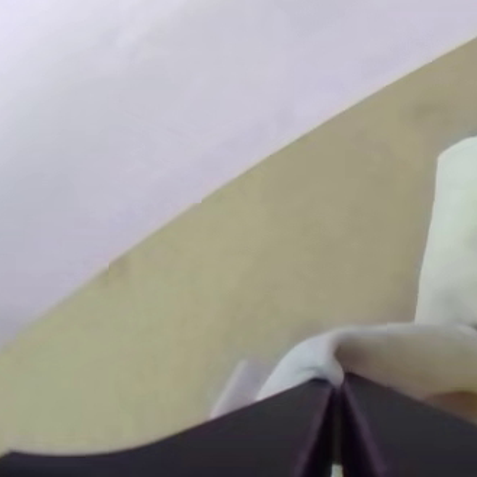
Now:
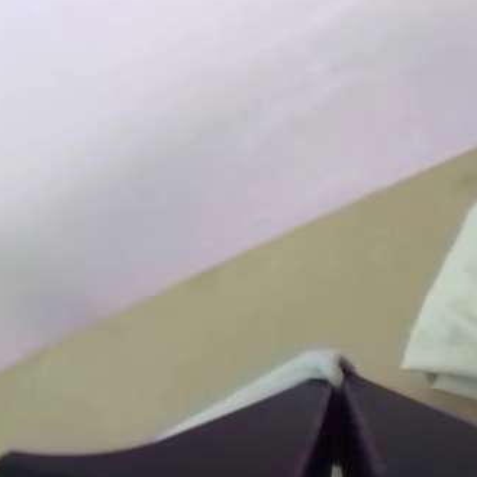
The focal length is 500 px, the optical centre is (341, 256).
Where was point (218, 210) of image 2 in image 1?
[111, 179]
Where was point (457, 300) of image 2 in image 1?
[466, 289]
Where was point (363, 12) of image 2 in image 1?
out of view
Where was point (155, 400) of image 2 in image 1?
[104, 433]
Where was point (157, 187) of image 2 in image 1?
[36, 170]
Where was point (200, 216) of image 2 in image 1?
[92, 190]
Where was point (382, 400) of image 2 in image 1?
on the gripper
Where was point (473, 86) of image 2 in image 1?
out of view
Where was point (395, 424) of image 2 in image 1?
on the gripper
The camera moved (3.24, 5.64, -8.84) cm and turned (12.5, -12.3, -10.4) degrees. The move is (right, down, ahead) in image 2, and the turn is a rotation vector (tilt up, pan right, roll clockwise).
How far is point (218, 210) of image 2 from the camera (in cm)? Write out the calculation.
In image 1: (111, 179)
Lens distortion: too large to triangulate
Estimated depth ≈ 63.9 cm
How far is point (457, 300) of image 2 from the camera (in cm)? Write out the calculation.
In image 1: (466, 289)
Lens distortion: small
Corrected for the turn = (466, 289) rotated by (-12.5, 12.3, 10.4) degrees = (577, 446)
Shift in y = 446 - 300 = 146 px
Pixels from centre = 446 - 256 = 190 px
Depth = (focal length · move down - pixels from centre · move ahead) / shift = (500 · 5.64 - 190 · (-8.84)) / 146 = (2820 - (-1679.6)) / 146 = 4499.6 / 146 = 30.8 cm
